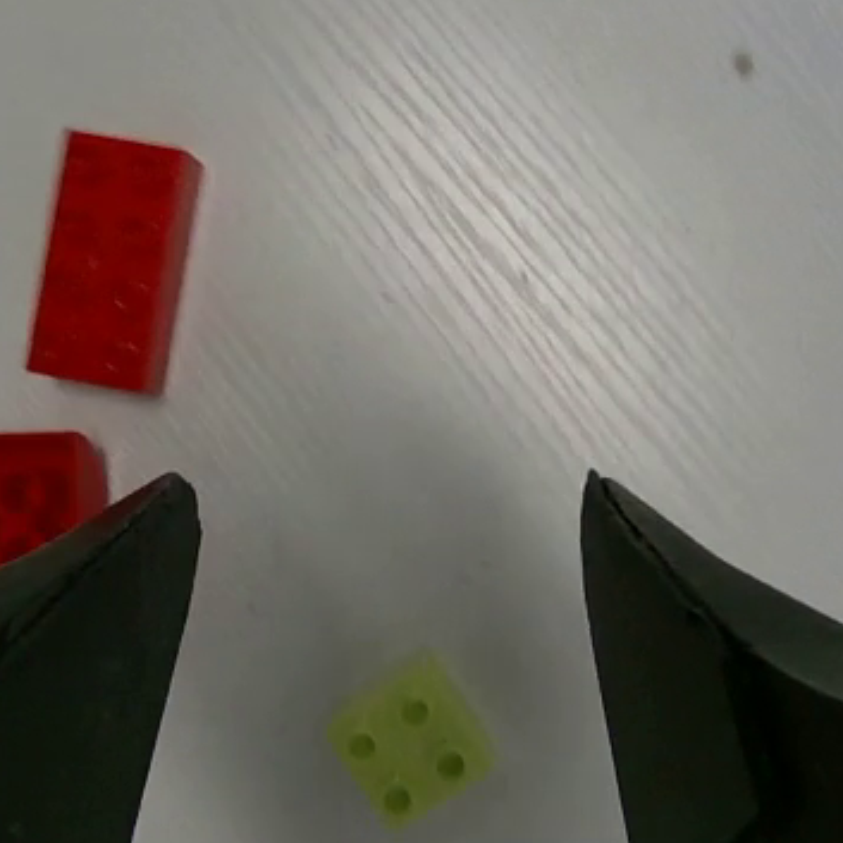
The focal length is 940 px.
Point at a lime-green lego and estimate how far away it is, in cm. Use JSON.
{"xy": [409, 739], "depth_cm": 23.5}
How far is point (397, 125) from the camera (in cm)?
25.5
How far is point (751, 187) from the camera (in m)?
0.251
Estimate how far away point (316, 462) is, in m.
0.256
